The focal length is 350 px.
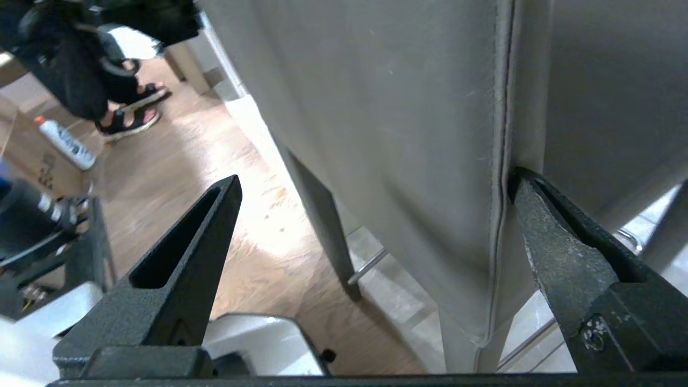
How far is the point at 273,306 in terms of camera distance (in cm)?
87.9

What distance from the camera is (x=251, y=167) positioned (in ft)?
4.21

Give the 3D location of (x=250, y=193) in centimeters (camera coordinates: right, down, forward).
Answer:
(-33.6, -0.9, 119.5)

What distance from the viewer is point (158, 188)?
152.7 centimetres

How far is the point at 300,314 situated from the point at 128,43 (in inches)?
25.98

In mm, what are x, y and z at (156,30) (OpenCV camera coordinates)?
(-228, -198, 409)

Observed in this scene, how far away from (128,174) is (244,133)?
0.72m

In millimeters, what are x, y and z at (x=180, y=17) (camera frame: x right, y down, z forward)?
(-205, -218, 419)

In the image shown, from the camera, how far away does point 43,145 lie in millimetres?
1650

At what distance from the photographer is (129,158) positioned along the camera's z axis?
1.83 m

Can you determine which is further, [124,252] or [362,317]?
[124,252]

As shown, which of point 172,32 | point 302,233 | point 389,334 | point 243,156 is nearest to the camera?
point 172,32

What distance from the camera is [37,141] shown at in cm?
163.2

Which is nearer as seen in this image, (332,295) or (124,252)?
(332,295)

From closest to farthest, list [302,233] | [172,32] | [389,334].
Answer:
1. [172,32]
2. [389,334]
3. [302,233]

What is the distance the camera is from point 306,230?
3.363ft

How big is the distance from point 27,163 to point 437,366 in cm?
175.9

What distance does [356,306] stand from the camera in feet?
2.68

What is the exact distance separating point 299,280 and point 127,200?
1122 millimetres

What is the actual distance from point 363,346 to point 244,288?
36.9 centimetres

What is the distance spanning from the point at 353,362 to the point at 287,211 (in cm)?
50.7

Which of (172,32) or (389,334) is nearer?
(172,32)

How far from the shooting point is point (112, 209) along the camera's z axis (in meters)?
1.57
